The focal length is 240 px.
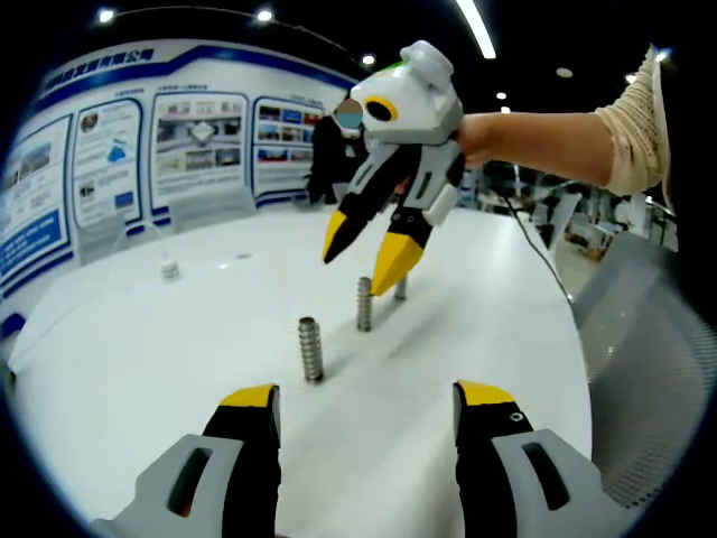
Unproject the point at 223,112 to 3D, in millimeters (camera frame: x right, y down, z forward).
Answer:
(-1252, -1466, 1494)

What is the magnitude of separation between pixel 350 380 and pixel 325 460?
76 mm

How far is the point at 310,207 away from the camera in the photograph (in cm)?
107.7

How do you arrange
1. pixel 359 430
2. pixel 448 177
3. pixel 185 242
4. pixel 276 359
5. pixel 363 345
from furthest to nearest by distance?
pixel 185 242 > pixel 363 345 > pixel 276 359 > pixel 448 177 > pixel 359 430

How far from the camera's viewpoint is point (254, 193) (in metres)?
2.070

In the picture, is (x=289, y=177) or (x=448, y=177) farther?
(x=289, y=177)

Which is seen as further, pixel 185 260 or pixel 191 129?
pixel 191 129

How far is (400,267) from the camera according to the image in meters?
0.167

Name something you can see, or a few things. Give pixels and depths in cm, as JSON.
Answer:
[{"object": "springs", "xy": [310, 349], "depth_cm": 16.3}]

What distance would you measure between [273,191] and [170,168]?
3.669ft

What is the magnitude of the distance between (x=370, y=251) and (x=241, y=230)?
1.649ft

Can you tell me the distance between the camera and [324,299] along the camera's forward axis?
310 millimetres

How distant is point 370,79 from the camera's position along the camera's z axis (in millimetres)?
136

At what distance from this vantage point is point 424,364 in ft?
0.658

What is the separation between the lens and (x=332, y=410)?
0.503ft

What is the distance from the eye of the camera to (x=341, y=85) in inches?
93.02

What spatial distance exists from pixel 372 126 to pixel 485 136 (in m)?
0.108

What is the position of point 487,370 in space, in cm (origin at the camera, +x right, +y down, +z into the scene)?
(11.7, 8.9, 18.7)
